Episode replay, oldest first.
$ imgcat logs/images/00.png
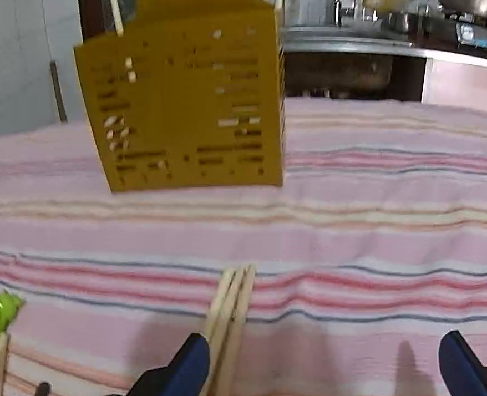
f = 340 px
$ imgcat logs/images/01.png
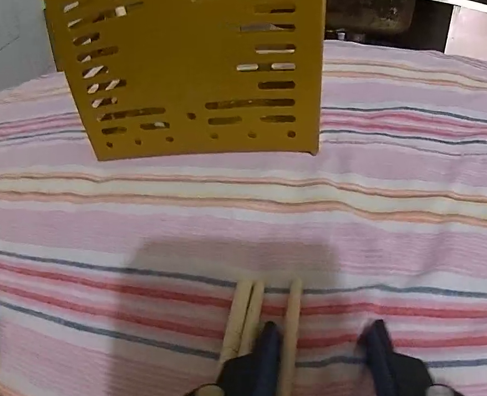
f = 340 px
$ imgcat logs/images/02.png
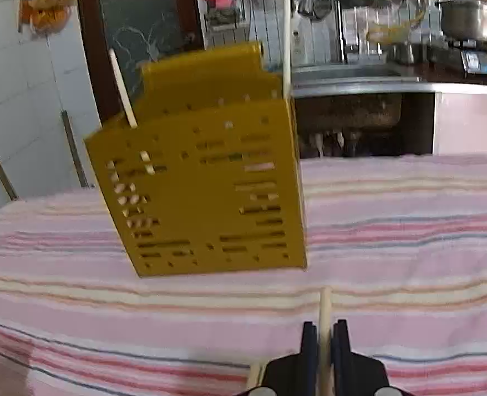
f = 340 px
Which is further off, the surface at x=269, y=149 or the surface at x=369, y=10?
the surface at x=369, y=10
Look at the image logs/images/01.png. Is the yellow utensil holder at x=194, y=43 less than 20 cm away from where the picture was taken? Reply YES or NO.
YES
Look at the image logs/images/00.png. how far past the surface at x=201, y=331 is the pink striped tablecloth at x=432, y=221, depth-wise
3.9 cm
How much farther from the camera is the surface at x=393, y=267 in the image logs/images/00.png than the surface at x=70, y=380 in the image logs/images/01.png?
5.3 cm
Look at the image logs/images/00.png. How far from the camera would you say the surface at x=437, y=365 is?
11.8 cm
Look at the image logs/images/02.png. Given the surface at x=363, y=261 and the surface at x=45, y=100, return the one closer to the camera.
the surface at x=363, y=261
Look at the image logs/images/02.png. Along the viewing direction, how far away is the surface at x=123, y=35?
147.8 cm
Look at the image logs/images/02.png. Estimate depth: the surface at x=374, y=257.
24.6 cm
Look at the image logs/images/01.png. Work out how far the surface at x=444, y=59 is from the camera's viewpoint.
26.7 cm
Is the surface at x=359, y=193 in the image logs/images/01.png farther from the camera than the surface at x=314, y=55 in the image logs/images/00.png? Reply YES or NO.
NO
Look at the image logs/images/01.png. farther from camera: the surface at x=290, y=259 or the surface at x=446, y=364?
the surface at x=290, y=259
